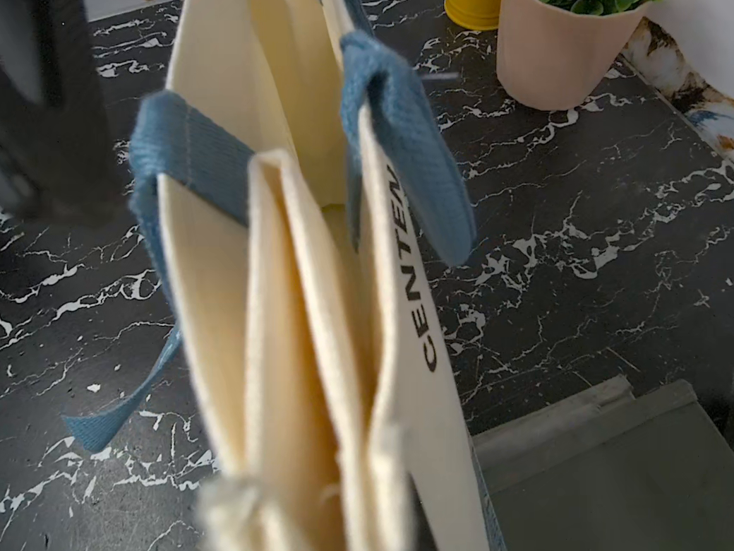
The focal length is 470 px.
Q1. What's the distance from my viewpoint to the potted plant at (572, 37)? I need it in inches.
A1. 15.5

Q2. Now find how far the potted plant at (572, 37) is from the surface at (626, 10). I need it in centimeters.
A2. 4.5

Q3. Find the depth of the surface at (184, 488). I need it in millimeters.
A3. 348

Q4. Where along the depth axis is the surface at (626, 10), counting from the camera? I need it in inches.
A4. 14.7

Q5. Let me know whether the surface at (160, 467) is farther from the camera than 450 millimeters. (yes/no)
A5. No.

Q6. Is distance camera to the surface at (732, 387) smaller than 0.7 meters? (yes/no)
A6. Yes.

